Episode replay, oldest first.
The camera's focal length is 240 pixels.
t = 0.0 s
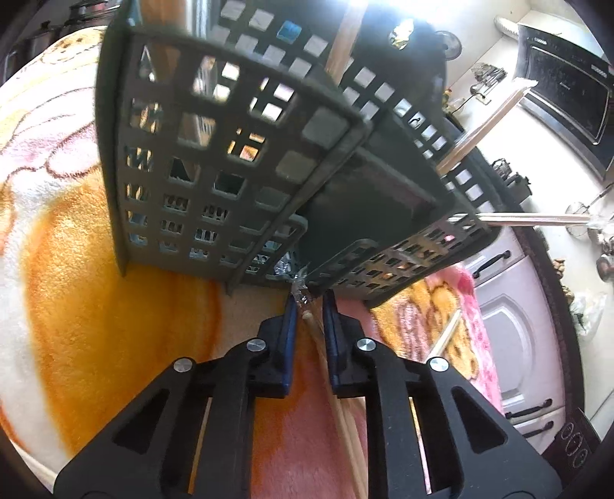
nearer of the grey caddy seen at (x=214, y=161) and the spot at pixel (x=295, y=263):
the grey caddy seen at (x=214, y=161)
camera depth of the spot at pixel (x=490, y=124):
4.2 inches
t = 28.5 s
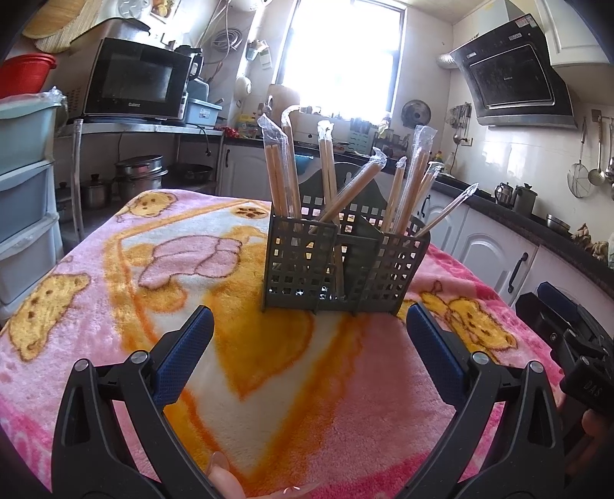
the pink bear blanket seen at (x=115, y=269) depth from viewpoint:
9.4 inches
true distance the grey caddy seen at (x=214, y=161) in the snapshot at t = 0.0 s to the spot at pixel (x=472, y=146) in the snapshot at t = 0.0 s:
6.1 inches
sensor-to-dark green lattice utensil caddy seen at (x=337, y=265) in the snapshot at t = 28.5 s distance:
9.9 inches
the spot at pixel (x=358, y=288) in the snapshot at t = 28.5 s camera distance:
10.2 inches
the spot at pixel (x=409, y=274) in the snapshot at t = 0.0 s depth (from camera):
5.4 inches
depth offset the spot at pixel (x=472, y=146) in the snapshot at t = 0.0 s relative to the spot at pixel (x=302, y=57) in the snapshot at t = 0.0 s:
1.3 inches
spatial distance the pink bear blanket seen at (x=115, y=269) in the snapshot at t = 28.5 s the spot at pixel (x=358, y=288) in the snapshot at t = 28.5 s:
12.4 inches
